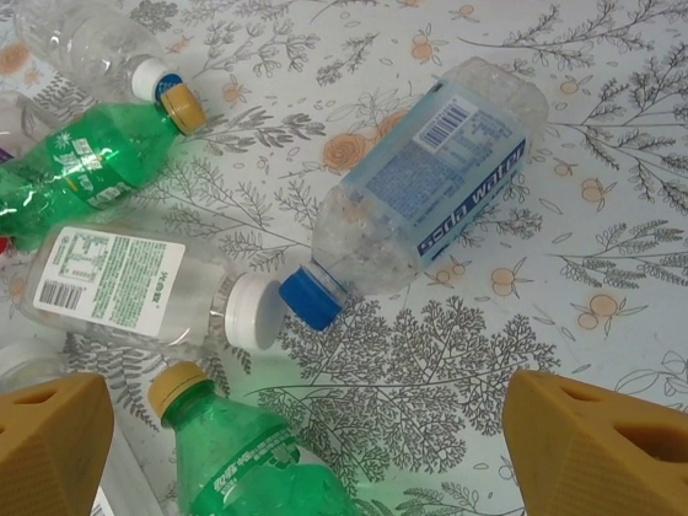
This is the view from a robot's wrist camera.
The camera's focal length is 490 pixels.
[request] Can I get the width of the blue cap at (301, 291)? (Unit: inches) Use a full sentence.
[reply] The blue cap at (301, 291) has a width of 0.7 in.
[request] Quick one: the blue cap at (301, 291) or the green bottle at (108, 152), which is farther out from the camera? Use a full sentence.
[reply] Between the green bottle at (108, 152) and the blue cap at (301, 291), the more distant from the lens is the green bottle.
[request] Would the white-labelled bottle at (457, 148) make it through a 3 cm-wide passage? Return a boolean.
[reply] False
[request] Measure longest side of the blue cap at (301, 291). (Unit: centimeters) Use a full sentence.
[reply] Measured along its longest side, the blue cap at (301, 291) is about 3.1 cm.
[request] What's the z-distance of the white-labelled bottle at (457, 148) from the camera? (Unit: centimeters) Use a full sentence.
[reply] In camera coordinates, the white-labelled bottle at (457, 148) has a depth of 23.3 cm.
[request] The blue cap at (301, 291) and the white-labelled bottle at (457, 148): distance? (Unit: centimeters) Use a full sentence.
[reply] The vector from the blue cap at (301, 291) to the white-labelled bottle at (457, 148) has a length of 10.3 cm.
